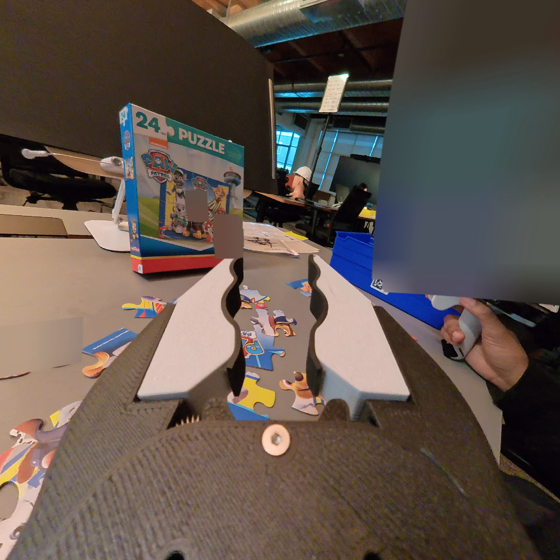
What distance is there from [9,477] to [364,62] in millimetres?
5960

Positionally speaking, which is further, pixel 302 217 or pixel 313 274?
pixel 302 217

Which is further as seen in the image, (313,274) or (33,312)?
(33,312)

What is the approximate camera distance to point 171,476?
4.5cm

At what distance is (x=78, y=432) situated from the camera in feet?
0.179

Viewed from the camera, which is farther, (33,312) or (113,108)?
(113,108)

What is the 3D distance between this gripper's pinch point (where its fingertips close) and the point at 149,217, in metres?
0.256

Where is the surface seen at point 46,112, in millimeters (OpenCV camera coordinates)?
(-284, -203, 286)

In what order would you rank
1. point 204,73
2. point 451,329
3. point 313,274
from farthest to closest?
point 204,73 → point 451,329 → point 313,274

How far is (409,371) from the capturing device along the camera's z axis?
6.9 centimetres

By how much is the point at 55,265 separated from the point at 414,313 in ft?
1.973

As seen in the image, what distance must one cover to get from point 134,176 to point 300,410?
1.104 feet

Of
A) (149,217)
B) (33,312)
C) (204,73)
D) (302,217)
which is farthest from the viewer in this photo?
(302,217)

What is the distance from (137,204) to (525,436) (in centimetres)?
56.8

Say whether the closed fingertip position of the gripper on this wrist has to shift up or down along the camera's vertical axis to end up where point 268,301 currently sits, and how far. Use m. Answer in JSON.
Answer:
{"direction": "down", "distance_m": 0.049}

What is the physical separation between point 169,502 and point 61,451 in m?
0.030

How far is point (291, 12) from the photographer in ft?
9.163

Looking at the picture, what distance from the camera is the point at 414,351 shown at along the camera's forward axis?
0.246ft

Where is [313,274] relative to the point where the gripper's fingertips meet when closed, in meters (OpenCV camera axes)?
(0.018, 0.011, -0.025)

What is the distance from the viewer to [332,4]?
2.422m

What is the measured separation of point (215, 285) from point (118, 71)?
428mm

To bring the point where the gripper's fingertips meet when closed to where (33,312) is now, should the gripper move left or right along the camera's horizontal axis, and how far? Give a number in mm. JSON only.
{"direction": "left", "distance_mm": 243}

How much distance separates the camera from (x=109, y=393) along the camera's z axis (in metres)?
0.063

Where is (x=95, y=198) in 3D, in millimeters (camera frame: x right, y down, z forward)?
(-1370, -602, 1742)

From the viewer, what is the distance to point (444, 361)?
35.6 centimetres

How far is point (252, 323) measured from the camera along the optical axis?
0.312 metres

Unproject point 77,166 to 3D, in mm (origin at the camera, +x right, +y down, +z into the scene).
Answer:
(-274, -153, 318)
